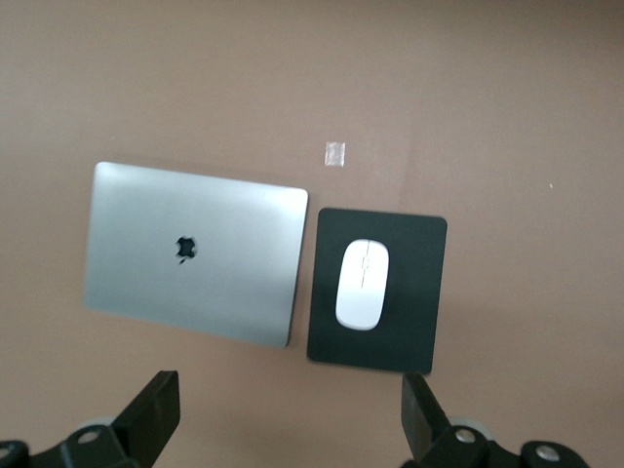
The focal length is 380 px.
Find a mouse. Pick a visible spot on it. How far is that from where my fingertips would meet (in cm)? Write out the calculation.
Where the fingertips would meet: at (291, 381), depth ≈ 16.4 cm
Mouse: at (363, 280), depth ≈ 47.3 cm
Ahead = object depth - fingertip depth = 47.3 - 16.4 = 30.9 cm
Right of the fingertips ≈ 7.0 cm
Down from the fingertips ≈ -1.0 cm
Distance = √(ahead² + right² + down²) = √(30.9² + 7.0² + (-1.0)²) = 31.7 cm
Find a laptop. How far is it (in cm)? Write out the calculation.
Pixel: (191, 251)
Opposite edges: (181, 326), (202, 176)
Apparent size = √((202 - 181)² + (326 - 176)²) = 151 px
True size ≈ 20.8 cm
Depth = focal length × true size / apparent size = 380 × 20.8 / 151 = 52.3 cm
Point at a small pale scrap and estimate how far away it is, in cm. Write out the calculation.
Pixel: (334, 148)
Opposite edges: (334, 165), (336, 141)
Apparent size = √((336 - 334)² + (165 - 141)²) = 24 px
True size ≈ 3.0 cm
Depth = focal length × true size / apparent size = 380 × 3.0 / 24 = 47.5 cm
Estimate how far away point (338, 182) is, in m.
0.49
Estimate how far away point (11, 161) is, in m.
0.56
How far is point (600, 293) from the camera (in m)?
0.45
